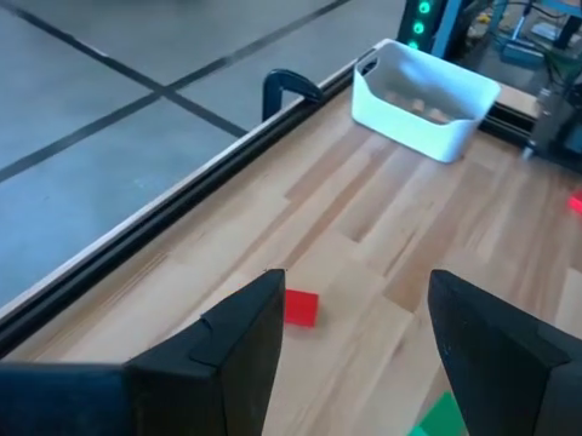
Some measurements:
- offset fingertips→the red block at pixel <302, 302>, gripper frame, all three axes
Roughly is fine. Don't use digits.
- left by four centimetres, then down by fifteen centimetres, then forward by twenty-four centimetres
